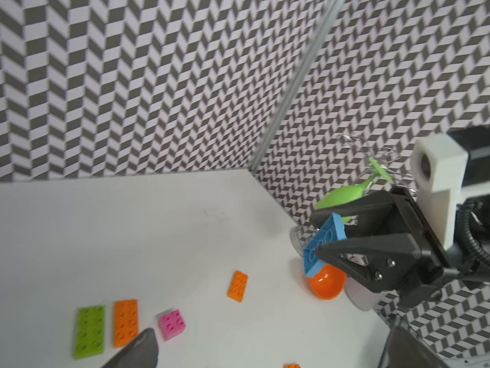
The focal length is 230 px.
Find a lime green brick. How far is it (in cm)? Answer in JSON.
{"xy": [90, 316], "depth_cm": 34.2}
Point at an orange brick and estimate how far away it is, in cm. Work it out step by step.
Location: (238, 288)
Opposite edges: (234, 299), (243, 273)
Apparent size = √((243 − 234)² + (299 − 273)²) = 28 px
Real size ≈ 5.8 cm
Distance from the camera = focal length × real size / apparent size = 230 × 5.8 / 28 = 47.6 cm
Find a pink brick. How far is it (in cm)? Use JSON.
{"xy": [171, 323], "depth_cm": 38.1}
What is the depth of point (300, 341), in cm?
49.8
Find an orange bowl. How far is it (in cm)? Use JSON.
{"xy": [327, 287], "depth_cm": 62.2}
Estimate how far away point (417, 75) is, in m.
0.620
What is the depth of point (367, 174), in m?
0.719
